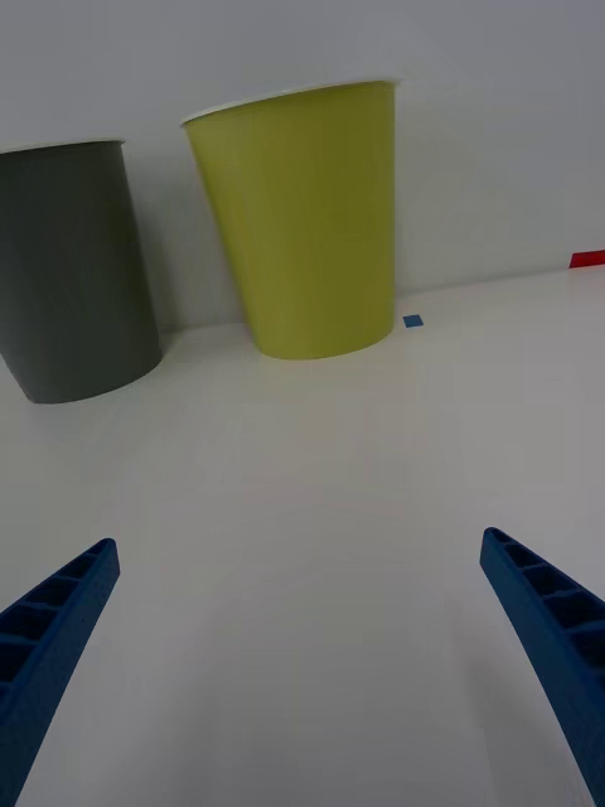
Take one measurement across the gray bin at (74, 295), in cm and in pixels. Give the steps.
Actual size ≈ 22.8 cm
Opposite edges: (51, 147), (86, 396)
Size in the image = √((86 - 51)² + (396 - 147)²) = 251 px
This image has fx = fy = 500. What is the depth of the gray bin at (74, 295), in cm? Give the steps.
Distance from the camera = focal length · actual size / size in the image = 500 · 22.8 / 251 = 45.4 cm
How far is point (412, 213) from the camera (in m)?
0.598
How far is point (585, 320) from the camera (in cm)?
47.1
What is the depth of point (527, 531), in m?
0.248
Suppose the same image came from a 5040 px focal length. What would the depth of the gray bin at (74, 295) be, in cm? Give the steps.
Distance from the camera = focal length · actual size / size in the image = 5040 · 22.8 / 251 = 457.8 cm
